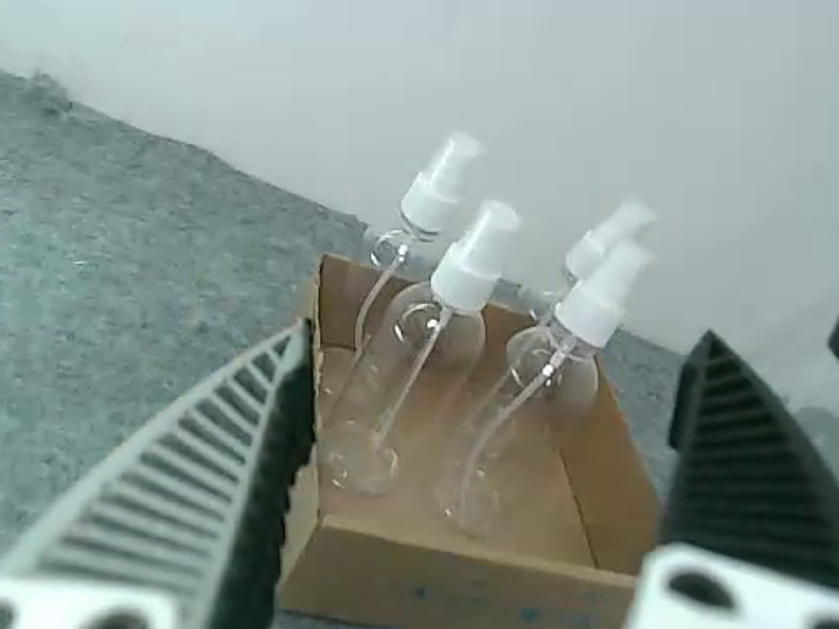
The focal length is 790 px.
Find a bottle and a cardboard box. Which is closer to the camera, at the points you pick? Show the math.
Bottle: at (431, 327), depth ≈ 31.2 cm
Cardboard box: at (364, 561), depth ≈ 27.1 cm
Depths: 27.1 < 31.2
Closer: cardboard box
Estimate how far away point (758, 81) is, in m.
0.485
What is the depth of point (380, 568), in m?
0.274
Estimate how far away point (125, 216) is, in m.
0.440
